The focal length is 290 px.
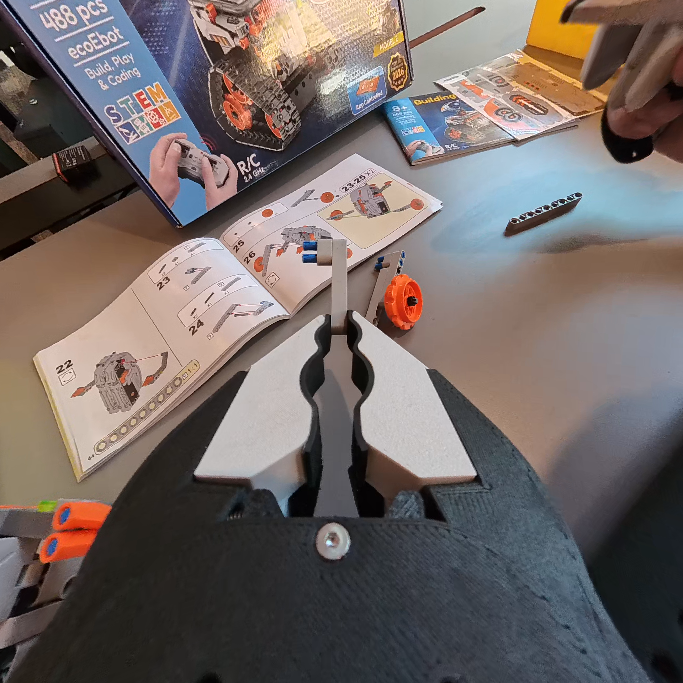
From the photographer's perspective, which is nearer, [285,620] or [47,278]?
[285,620]

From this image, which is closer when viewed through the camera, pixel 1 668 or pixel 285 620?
pixel 285 620

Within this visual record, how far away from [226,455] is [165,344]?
193 mm

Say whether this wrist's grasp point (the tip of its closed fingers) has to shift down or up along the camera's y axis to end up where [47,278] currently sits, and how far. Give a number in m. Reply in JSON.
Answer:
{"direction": "up", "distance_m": 0.049}

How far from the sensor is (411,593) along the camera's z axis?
4.4 centimetres

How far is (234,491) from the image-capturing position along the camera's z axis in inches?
2.44

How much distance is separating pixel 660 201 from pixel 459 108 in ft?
0.752

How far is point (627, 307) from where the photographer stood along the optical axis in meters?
0.210

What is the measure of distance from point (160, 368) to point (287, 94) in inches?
10.79

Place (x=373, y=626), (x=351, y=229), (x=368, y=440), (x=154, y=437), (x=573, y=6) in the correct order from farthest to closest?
(x=351, y=229), (x=154, y=437), (x=573, y=6), (x=368, y=440), (x=373, y=626)

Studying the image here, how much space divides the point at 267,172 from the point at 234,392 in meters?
0.280

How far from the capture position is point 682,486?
0.476 ft

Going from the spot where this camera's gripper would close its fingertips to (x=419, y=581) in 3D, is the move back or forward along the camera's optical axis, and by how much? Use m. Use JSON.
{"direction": "back", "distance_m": 0.107}

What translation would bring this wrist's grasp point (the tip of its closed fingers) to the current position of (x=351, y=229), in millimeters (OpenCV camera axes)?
(10, -91, 118)

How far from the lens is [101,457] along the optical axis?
197 mm

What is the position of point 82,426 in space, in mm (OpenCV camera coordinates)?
(-190, 62, 210)

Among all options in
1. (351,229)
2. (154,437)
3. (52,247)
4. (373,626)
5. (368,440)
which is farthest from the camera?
(52,247)

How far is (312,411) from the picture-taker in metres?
0.081

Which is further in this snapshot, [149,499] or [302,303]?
[302,303]

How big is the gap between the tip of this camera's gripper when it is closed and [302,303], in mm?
91

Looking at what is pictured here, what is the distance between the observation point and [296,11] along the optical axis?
25.0 centimetres

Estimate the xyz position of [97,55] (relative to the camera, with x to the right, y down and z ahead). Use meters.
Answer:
(-0.170, -0.200, 0.200)

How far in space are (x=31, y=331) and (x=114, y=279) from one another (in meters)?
0.081

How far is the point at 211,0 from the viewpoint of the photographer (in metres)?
0.219

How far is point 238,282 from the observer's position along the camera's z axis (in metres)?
0.240

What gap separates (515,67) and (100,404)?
597 millimetres

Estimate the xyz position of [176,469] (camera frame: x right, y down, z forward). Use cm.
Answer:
(-3.8, 2.9, 6.6)
